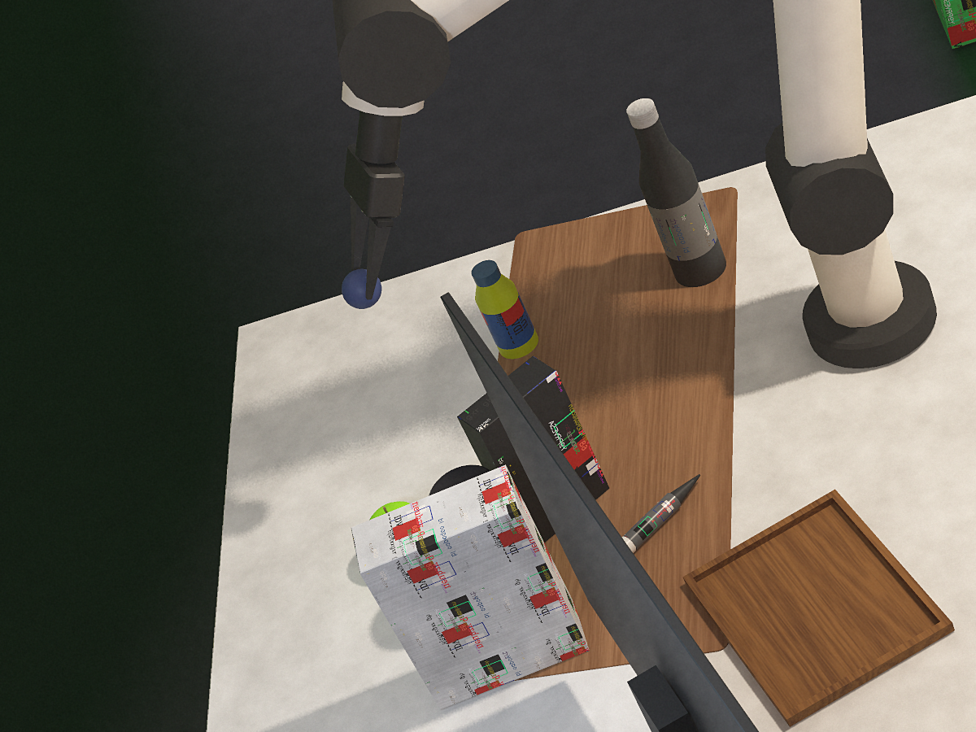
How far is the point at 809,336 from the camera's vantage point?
82.15 inches

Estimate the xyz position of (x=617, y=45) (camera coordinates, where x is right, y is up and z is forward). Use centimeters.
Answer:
(26.1, 64.5, 406.6)

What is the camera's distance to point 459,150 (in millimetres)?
3989

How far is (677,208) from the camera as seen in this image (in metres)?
2.173

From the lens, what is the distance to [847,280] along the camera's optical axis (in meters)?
2.016

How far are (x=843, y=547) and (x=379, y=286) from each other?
516 mm

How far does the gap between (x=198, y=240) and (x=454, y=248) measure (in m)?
0.617

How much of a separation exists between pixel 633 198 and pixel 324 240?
63.6cm

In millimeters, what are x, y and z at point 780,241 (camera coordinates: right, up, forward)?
(326, 138, 2255)

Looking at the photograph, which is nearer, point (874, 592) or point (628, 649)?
point (628, 649)

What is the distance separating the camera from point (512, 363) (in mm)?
2262

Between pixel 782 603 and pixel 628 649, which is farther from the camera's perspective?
pixel 782 603

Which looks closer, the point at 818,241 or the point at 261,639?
the point at 818,241

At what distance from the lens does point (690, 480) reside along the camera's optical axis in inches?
79.28

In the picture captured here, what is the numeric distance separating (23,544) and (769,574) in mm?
1992

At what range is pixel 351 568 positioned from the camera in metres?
2.113

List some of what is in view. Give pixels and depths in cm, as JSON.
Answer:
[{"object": "bottle", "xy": [503, 311], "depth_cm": 222.1}]

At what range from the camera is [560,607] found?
1872mm
